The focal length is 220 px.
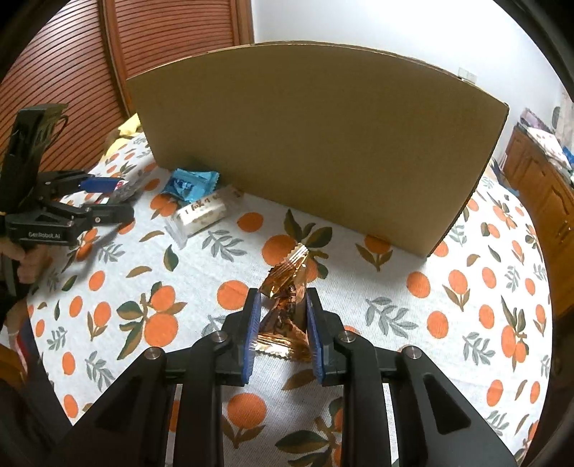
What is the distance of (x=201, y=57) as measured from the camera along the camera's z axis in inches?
3.87

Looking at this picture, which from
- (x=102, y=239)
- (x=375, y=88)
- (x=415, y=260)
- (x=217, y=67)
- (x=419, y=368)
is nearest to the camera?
(x=419, y=368)

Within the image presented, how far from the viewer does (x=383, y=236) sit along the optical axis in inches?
5.78

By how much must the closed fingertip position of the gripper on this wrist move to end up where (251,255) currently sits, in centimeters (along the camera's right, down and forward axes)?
(-2.1, -2.5, 2.1)

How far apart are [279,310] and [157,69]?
197 mm

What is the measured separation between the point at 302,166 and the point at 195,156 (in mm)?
109

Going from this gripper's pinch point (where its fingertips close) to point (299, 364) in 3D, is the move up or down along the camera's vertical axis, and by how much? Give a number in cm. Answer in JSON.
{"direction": "down", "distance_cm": 3.1}

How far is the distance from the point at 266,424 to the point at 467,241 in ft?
0.677

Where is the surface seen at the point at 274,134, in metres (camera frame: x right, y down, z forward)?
(-0.004, -0.065, 0.127)

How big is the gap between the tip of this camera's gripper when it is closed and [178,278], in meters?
0.073

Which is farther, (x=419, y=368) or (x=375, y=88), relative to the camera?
(x=375, y=88)

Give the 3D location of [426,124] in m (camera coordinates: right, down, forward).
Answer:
(0.068, -0.053, 0.076)

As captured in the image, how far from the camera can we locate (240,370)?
0.065 m

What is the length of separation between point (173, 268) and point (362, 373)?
0.137m

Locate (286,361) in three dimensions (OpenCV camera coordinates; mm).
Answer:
(3, 66, 105)

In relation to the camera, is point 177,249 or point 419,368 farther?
point 177,249

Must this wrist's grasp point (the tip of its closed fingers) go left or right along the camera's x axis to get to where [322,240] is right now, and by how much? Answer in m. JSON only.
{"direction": "right", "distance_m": 0.028}

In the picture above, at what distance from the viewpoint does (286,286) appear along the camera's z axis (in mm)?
114

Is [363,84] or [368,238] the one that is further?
[368,238]

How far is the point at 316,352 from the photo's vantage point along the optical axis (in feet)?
0.242

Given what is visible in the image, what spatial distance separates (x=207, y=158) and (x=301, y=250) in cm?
12.0

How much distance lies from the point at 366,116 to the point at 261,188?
0.104 metres

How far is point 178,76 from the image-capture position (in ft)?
0.383

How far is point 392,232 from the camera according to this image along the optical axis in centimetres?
13.9

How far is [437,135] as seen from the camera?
0.077 meters

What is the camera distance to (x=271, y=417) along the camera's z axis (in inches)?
3.38

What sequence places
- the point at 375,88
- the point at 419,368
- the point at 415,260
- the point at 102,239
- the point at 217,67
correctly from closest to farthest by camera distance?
the point at 419,368 → the point at 375,88 → the point at 217,67 → the point at 415,260 → the point at 102,239
